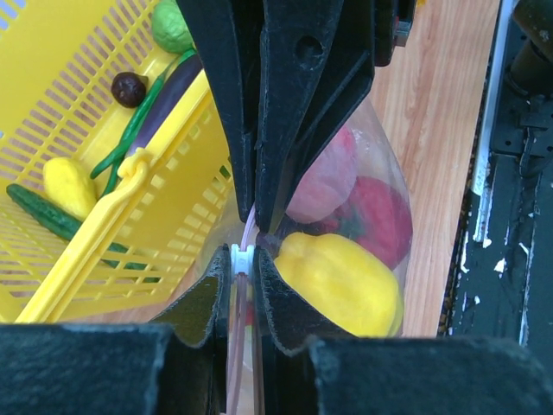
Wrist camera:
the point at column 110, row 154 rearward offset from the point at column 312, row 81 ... 38.1 centimetres
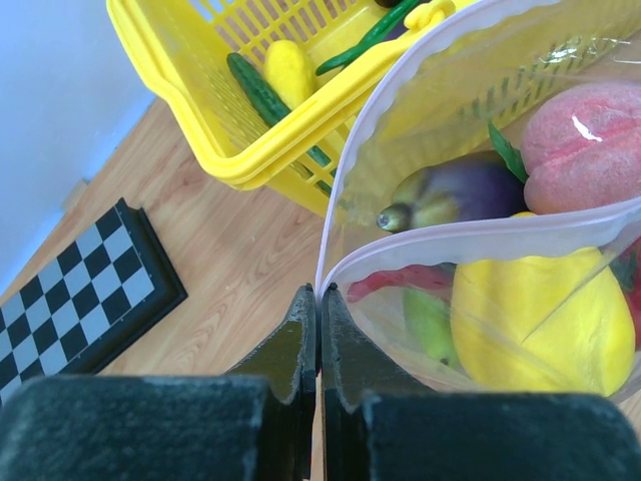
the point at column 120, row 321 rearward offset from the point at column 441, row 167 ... 29.0 centimetres
